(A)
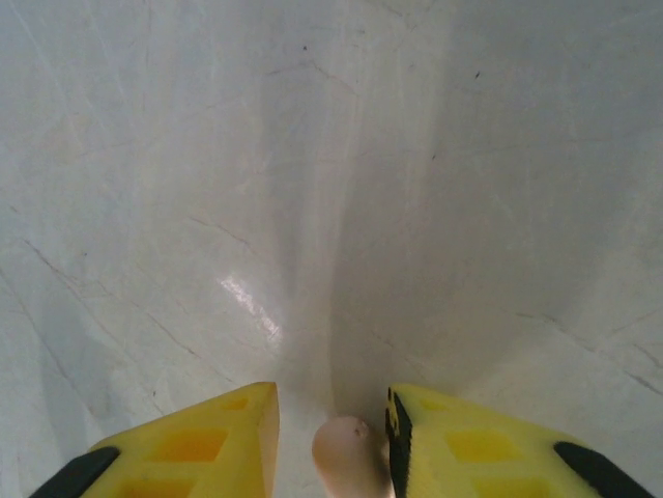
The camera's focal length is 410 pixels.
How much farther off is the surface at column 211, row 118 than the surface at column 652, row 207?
22 millimetres
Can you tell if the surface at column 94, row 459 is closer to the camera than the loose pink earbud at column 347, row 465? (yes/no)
yes
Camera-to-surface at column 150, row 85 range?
96 millimetres
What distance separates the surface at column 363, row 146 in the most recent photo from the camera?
84 millimetres
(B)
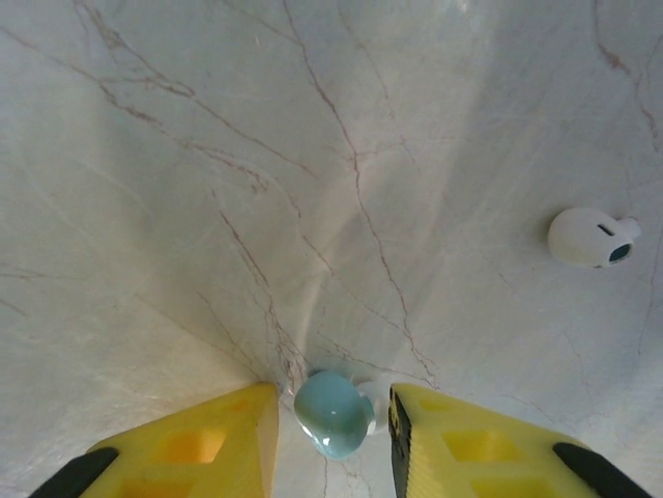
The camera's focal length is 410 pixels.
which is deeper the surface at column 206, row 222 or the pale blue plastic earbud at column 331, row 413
the pale blue plastic earbud at column 331, row 413
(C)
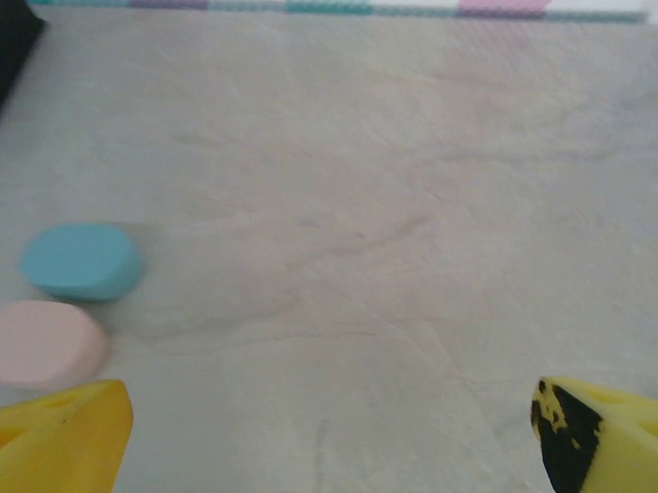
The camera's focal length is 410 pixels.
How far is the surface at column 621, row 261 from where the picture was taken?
240 millimetres
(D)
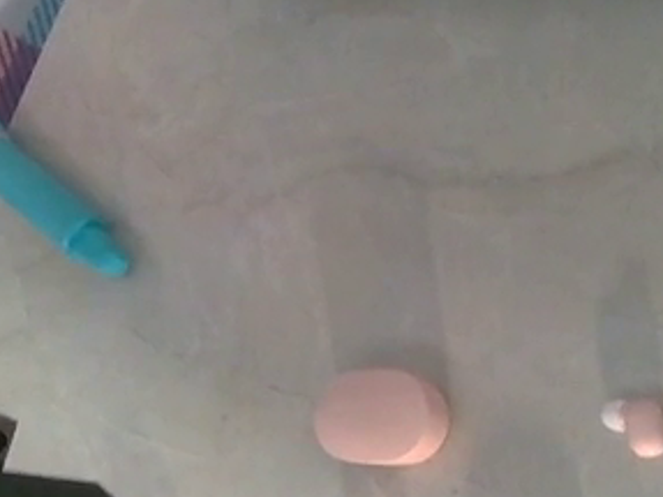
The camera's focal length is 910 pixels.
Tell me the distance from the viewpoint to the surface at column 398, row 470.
404 millimetres
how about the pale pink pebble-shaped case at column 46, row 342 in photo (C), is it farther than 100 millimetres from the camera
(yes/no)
yes
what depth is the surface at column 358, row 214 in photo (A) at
87 millimetres
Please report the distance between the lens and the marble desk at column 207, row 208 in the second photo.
64 millimetres
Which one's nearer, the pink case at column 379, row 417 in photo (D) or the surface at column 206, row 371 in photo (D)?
the pink case at column 379, row 417 in photo (D)
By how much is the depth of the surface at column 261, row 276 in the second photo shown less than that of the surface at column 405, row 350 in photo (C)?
138 millimetres
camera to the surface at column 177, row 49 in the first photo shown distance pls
92 millimetres
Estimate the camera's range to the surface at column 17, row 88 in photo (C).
337 millimetres
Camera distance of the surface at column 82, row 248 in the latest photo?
543 millimetres
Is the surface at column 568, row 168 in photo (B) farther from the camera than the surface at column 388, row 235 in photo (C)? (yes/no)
no
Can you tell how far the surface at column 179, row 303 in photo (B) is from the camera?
71 millimetres
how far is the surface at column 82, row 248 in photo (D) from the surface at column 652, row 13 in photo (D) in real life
337 millimetres
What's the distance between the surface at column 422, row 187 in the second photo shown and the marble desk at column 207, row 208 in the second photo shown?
40 millimetres
